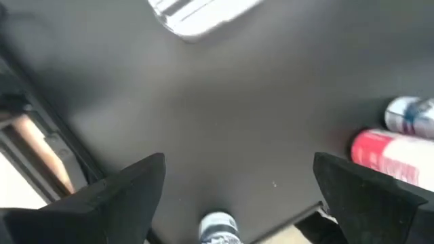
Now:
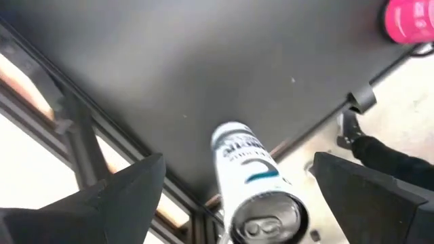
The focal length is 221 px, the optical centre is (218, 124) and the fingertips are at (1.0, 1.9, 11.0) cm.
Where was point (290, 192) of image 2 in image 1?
out of view
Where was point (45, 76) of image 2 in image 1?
[75, 162]
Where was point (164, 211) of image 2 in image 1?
out of view
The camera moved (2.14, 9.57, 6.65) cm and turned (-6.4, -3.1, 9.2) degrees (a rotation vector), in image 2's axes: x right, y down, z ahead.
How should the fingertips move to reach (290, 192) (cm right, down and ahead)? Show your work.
Same point in image 1: out of view, so can't triangulate
Depth by eye ≈ 14.6 cm
Right of the camera = (x - centre x) * depth / focal length = (290 - 218) * 14.6 / 221 = 4.8 cm
Down from the camera = (y - centre y) * depth / focal length = (192 - 124) * 14.6 / 221 = 4.5 cm
From the fingertips = (right, down, depth) - fingertips = (4.8, 4.5, 14.6) - (1.0, 1.9, 11.0) = (3.8, 2.6, 3.6) cm
Is that point where the fingertips would close? no
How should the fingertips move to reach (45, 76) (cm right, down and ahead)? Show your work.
Same point in image 1: (75, 162)
Lens distortion: small
With the camera's turn undone = (75, 162) rotated by (6.4, 3.1, -9.2) degrees = (99, 157)
Parallax in y = 157 - 76 = 81 px
Pixels from centre = 157 - 124 = 33 px
Depth = (focal length * move down - pixels from centre * move ahead) / parallax = (221 * 9.57 - 33 * 6.65) / 81 = (2114.97 - 219.45) / 81 = 1895.52 / 81 = 23.4 cm
Right of the camera ≈ -18.6 cm
Down from the camera ≈ -5.2 cm
From the fingertips = (right, down, depth) - fingertips = (-18.6, -5.2, 23.4) - (1.0, 1.9, 11.0) = (-19.6, -7.1, 12.4) cm
Is that point where the fingertips would close? no
